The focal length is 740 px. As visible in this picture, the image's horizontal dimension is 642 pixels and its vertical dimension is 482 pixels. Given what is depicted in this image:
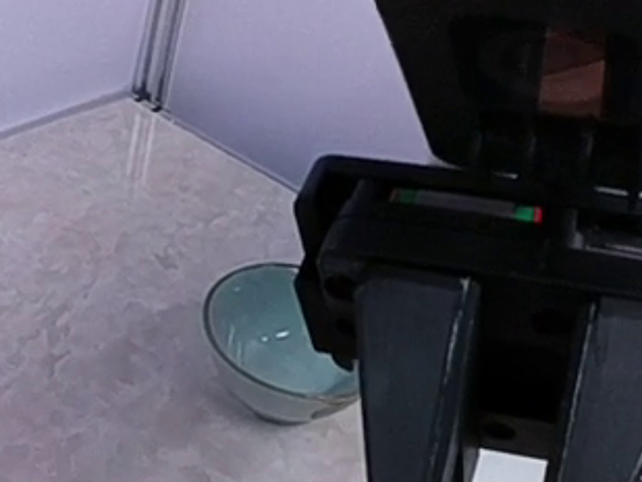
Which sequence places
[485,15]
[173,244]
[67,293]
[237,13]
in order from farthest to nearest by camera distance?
[237,13] → [173,244] → [67,293] → [485,15]

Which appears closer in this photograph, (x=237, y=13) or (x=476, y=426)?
(x=476, y=426)

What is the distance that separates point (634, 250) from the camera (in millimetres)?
126

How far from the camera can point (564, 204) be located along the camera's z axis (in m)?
0.130

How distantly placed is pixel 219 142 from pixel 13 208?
0.317 metres

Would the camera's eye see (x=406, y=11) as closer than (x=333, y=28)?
Yes

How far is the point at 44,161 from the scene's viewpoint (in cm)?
64.7

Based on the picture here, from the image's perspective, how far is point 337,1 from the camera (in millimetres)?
705

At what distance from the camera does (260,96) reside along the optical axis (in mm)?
795

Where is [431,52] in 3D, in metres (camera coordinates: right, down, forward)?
(0.012, -0.022, 0.082)

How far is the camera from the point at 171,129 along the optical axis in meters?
0.753

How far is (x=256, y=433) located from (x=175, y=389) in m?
0.060

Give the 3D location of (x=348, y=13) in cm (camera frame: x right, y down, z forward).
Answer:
(2.1, -22.4, 70.3)

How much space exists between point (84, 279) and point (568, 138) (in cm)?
48.3

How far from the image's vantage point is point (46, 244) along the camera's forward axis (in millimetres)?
550

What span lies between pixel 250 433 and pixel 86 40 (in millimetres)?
487

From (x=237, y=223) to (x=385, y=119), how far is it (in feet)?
0.625

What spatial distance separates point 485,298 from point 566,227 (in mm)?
20

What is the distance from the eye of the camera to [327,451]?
1.471 feet

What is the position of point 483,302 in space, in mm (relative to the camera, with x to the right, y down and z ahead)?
(29, 11, 128)

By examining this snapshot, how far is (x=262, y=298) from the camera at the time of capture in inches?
18.71

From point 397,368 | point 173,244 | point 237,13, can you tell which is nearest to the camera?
point 397,368

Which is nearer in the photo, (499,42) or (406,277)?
(499,42)
